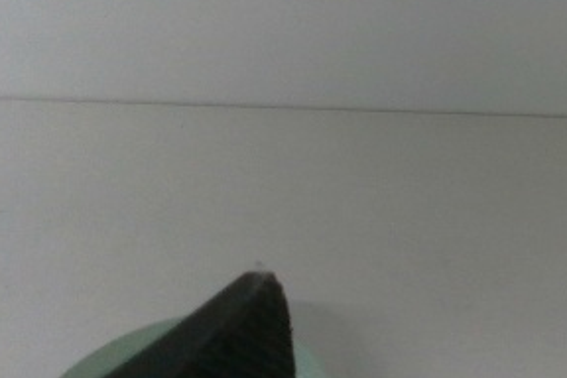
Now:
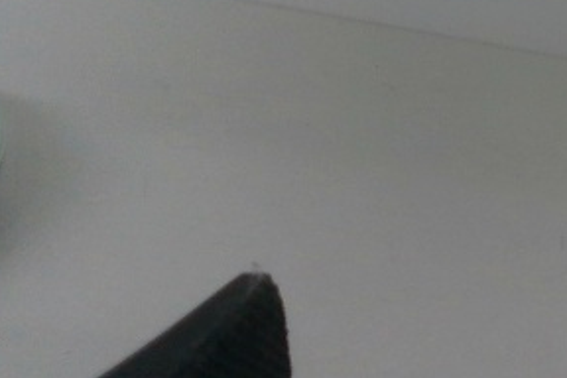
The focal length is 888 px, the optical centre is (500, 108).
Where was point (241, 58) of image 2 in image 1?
[511, 211]
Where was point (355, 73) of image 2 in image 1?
out of view
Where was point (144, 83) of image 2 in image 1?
[439, 272]
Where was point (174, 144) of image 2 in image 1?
[477, 355]
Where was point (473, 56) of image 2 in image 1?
out of view
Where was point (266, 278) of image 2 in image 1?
on the gripper
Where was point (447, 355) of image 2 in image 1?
out of view
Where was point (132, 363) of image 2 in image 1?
on the gripper
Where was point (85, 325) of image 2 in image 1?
out of view
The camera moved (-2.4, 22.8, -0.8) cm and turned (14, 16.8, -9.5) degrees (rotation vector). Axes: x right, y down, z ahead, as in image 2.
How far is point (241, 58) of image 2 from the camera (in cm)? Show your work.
Same point in image 1: (511, 211)
Lens distortion: small
Without the rotation = (511, 211) rotated by (-14, -16.8, 9.5) degrees = (197, 430)
Shift in y = 430 − 58 = 372 px
Pixels from centre = 430 − 108 = 322 px
Depth = (focal length × move down − pixels from centre × move ahead) / shift = (888 × 22.8 − 322 × (-0.8)) / 372 = (20246.4 − (-257.6)) / 372 = 20504 / 372 = 55.1 cm
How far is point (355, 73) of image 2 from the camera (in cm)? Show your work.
Same point in image 1: out of view, so can't triangulate
Estimated depth ≈ 56.1 cm
